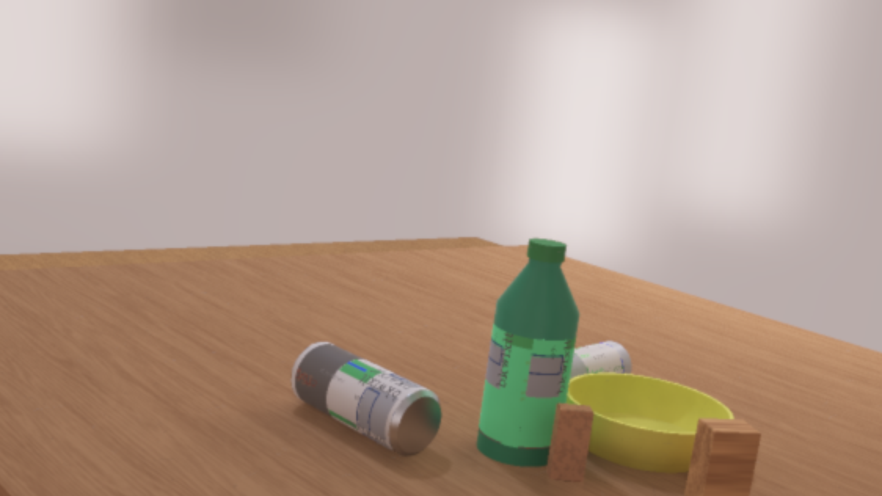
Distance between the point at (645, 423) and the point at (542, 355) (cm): 18.7 cm
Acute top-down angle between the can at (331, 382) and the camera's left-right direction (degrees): 46 deg
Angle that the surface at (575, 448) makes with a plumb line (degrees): 0 deg
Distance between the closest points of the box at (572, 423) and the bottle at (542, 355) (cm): 1.0 cm
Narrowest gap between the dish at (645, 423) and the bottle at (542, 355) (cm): 1.4 cm
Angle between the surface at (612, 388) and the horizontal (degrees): 82 deg
